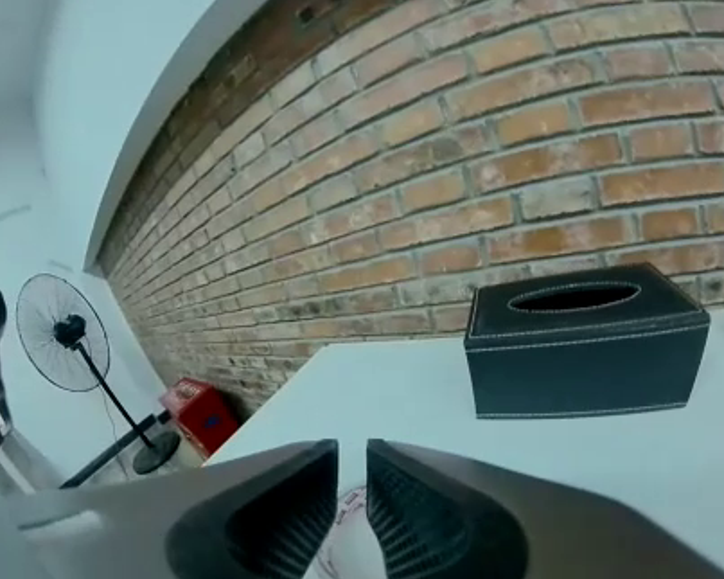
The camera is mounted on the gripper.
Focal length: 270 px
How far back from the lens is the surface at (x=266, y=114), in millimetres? 527 mm.
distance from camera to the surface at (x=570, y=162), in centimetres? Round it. About 34 cm.
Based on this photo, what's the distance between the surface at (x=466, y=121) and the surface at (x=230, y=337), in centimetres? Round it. ~101 cm
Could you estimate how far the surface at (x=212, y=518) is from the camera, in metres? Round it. Around 0.04 m.
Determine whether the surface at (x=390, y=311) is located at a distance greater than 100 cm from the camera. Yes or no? No.
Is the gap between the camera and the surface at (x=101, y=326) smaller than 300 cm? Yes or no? Yes.
